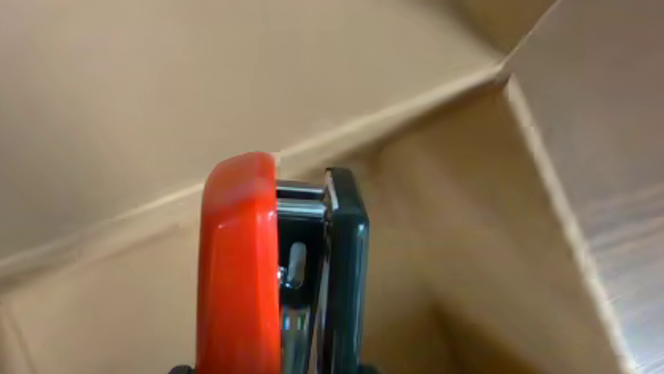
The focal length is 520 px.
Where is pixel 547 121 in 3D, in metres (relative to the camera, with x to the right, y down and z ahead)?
(0.123, -0.037, 0.311)

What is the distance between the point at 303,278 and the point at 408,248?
190mm

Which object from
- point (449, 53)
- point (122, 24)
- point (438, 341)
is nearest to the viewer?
point (122, 24)

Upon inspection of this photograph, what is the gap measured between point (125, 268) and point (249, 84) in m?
0.113

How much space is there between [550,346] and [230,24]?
173 mm

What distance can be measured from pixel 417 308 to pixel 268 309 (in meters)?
0.203

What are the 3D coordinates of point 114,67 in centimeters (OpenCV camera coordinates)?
(-6.3, -3.5, 14.6)

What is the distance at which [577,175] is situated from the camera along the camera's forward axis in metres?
0.313

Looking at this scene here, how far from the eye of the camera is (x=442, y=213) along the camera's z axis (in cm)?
24.1

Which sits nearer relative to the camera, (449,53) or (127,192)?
(127,192)

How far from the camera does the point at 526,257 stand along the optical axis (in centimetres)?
20.6

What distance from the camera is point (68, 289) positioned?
0.207 m

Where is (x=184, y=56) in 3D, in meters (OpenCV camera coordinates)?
(-0.044, -0.039, 0.151)

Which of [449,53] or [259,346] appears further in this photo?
[449,53]

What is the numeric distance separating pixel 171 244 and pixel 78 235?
3.98 inches

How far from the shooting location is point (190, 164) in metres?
0.138

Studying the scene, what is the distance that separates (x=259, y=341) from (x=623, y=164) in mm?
316

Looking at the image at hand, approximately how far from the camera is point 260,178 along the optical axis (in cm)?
7.6

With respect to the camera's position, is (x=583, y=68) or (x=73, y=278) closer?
(x=73, y=278)

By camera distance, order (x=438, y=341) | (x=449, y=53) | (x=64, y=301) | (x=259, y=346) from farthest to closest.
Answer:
(x=438, y=341)
(x=64, y=301)
(x=449, y=53)
(x=259, y=346)

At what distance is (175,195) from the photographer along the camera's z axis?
5.28 inches

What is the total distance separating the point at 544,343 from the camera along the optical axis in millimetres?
215

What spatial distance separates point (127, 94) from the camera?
5.62 inches
